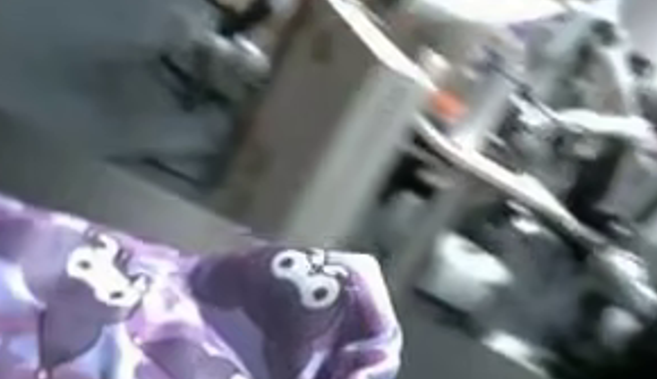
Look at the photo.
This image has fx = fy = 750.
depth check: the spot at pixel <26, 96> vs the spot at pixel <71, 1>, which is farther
spot at pixel <71, 1>
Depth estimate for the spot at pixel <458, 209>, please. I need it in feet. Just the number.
5.3
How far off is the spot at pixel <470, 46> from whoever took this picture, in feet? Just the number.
8.1
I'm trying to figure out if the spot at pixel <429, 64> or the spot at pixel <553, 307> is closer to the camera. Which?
spot at pixel <429, 64>
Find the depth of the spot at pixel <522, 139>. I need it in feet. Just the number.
9.4
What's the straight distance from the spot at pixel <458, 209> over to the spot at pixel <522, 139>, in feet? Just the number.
4.5
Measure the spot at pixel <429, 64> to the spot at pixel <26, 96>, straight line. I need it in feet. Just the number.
5.1
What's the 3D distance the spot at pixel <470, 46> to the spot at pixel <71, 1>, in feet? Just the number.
7.8
